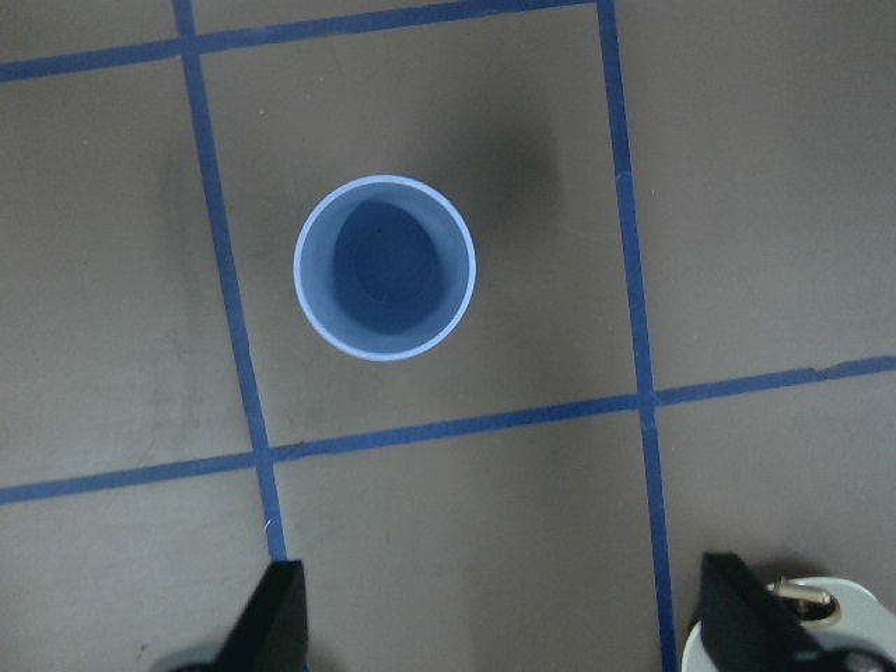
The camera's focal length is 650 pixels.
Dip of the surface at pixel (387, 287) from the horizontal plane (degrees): 2°
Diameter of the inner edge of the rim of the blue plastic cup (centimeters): 7.3 centimeters
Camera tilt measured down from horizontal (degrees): 82°
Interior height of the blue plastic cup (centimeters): 10.1 centimeters
